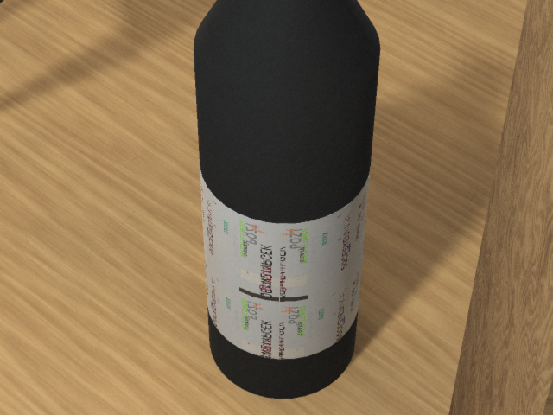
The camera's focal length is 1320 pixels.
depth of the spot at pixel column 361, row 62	60 cm
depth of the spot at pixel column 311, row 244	66 cm
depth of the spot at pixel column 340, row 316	73 cm
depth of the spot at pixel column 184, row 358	78 cm
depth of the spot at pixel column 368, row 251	84 cm
